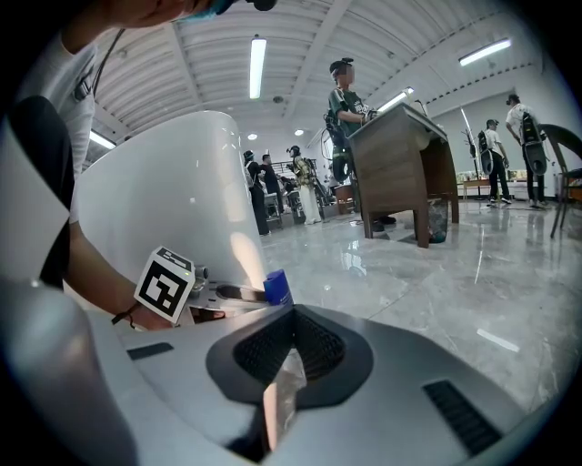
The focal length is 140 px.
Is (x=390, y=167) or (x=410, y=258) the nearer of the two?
(x=410, y=258)

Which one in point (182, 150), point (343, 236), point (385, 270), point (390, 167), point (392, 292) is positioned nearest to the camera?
point (182, 150)

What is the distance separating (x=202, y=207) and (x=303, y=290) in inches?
16.63

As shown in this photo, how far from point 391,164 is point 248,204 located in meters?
0.78

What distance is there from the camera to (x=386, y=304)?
0.32 metres

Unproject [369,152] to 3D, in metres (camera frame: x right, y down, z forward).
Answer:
(0.474, -0.522, 0.735)

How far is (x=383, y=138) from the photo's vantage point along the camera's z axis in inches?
24.02

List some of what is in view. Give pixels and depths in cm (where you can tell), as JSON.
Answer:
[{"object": "tub wall", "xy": [164, 210]}, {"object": "bottle", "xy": [277, 288], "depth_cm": 22.8}]

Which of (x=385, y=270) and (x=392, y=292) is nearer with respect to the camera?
(x=392, y=292)

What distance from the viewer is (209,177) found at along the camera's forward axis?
242 millimetres

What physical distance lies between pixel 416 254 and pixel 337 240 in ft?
1.98

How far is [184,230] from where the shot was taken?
228 mm

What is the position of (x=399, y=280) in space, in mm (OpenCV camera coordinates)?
(361, 158, 395)

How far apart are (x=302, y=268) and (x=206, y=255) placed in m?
0.52

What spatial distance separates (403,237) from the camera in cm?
79.9

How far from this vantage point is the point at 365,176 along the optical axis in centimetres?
83.1

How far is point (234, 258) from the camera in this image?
280 millimetres

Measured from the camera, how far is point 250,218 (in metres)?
0.32
